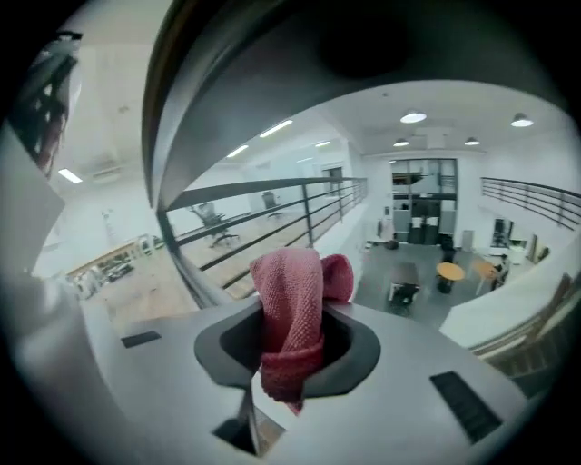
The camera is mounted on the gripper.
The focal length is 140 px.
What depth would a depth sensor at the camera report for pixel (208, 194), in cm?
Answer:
approx. 78.1 cm
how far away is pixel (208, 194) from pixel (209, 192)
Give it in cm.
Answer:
approx. 1.8 cm
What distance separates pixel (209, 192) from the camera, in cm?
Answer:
approx. 78.2 cm
